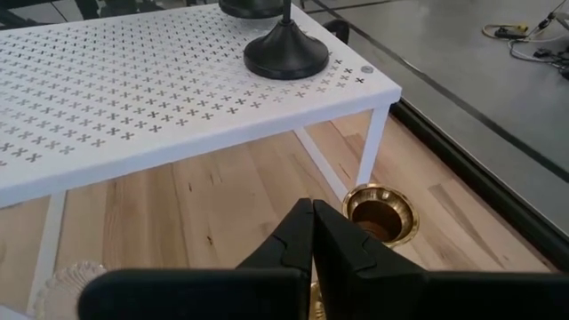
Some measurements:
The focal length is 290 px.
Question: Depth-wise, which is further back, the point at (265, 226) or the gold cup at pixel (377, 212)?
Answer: the point at (265, 226)

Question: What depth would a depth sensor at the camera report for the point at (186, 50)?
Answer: roughly 9.6 inches

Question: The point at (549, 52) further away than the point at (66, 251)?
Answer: yes

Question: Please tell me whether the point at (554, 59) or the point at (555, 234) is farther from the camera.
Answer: the point at (554, 59)

